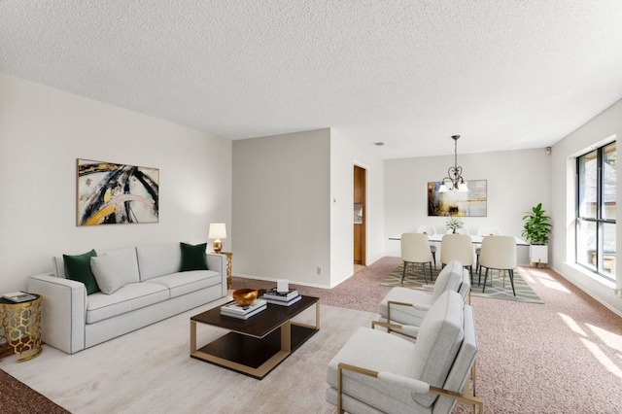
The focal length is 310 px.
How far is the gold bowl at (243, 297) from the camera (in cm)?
281.1
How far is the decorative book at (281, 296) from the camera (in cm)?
317.3
